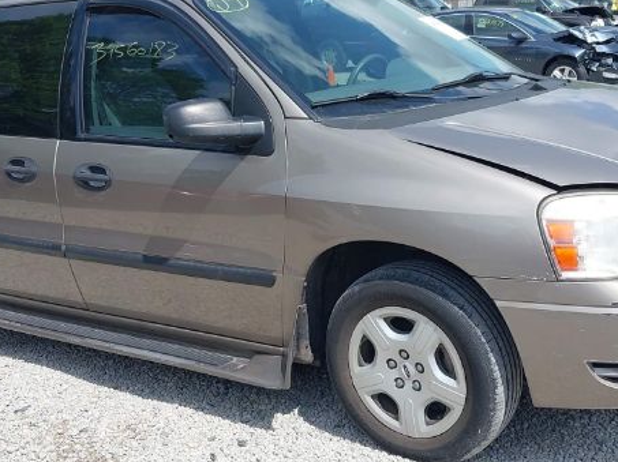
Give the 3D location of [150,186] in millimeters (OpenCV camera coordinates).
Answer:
(-653, -187, 3932)

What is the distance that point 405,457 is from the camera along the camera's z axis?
3.56 metres

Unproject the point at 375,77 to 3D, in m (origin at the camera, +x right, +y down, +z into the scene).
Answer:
(0.28, -0.65, 3.96)

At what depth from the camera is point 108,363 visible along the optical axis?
4.79 m

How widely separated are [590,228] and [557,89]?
131 centimetres

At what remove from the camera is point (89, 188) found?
4.15 metres

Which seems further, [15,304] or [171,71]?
[15,304]

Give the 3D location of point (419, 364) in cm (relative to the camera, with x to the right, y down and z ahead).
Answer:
(39, 48, 340)

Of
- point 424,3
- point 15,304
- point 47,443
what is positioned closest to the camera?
point 47,443

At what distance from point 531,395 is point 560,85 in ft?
5.51

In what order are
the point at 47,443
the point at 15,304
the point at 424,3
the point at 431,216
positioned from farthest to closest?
the point at 424,3
the point at 15,304
the point at 47,443
the point at 431,216

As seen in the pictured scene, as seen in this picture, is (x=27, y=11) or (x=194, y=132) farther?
(x=27, y=11)

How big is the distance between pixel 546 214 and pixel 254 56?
1.36m

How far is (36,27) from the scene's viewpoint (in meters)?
4.49

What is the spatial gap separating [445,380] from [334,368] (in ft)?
1.56

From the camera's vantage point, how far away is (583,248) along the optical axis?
3049 mm

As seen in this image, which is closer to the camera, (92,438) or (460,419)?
(460,419)

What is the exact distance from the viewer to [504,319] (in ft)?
10.5

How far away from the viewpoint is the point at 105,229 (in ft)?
13.6

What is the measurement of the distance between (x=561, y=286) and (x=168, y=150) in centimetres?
170

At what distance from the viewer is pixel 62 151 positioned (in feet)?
14.0

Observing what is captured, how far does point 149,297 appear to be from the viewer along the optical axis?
162 inches

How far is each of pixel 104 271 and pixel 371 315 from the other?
1.37 m
